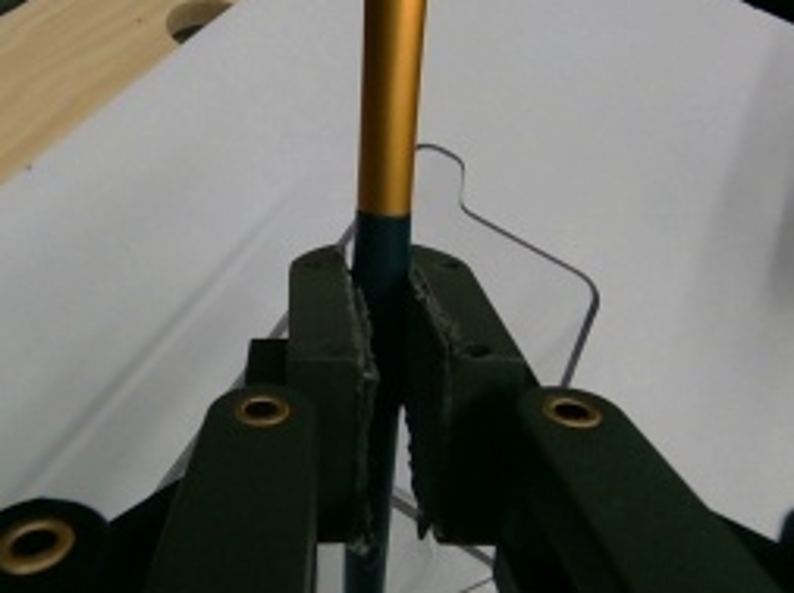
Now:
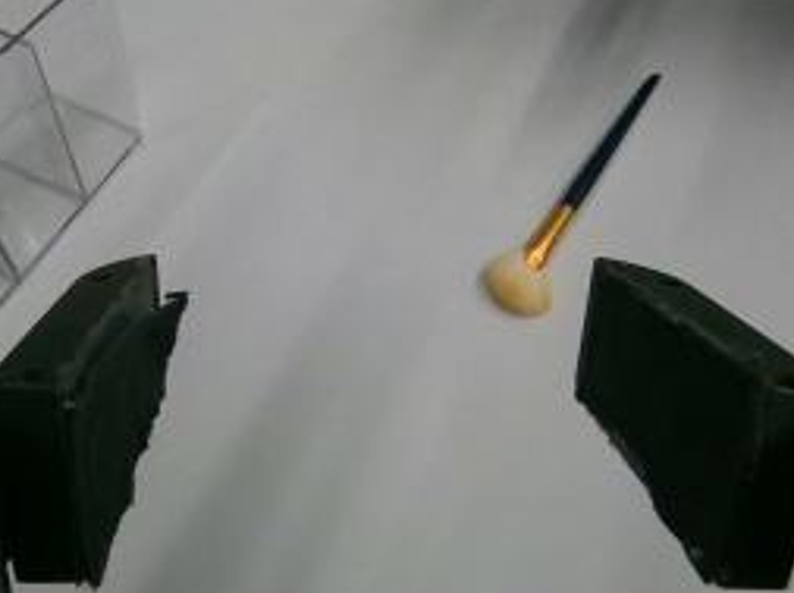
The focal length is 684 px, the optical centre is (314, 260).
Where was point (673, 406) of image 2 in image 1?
on the gripper
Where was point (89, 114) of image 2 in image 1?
hidden
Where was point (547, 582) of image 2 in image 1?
out of view
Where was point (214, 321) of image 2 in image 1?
out of view
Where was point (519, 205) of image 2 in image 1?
out of view
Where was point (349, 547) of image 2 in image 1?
out of view
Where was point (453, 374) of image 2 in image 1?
out of view
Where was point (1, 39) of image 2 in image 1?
hidden
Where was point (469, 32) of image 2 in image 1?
[782, 299]
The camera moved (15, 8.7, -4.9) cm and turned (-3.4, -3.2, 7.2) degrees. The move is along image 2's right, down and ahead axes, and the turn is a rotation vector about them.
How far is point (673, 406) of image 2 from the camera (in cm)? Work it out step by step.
In image 1: it moves with the camera, so can't triangulate
Depth ≈ 8.2 cm
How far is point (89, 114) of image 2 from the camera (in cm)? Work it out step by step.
In image 1: hidden, so can't triangulate
Depth ≈ 24.8 cm
